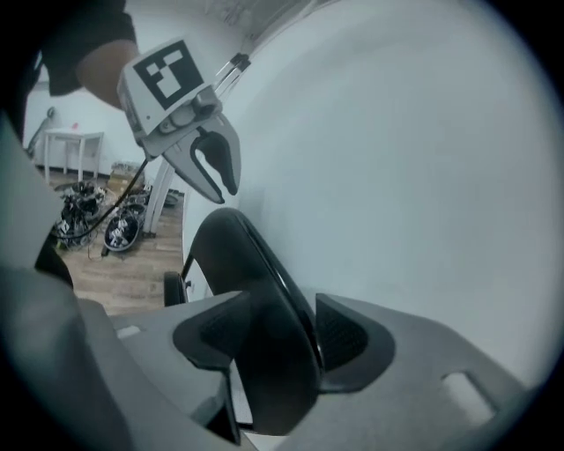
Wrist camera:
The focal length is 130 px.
<question>depth of point (270, 151)
Report lengths in centimeters. No need to be exact. Format: JSON</question>
<answer>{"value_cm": 22}</answer>
<question>Between point (266, 161) and point (376, 167), which is nearer the lens? Format: JSON</question>
<answer>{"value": "point (376, 167)"}</answer>
<question>I want to know how far point (346, 194) is from the camera. Report lengths in centimeters. No need to be exact. Format: JSON</question>
<answer>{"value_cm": 12}</answer>
<question>Looking at this photo, what's the depth of point (265, 144)? Report lengths in centimeters. No need to be exact. Format: JSON</question>
<answer>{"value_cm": 24}</answer>
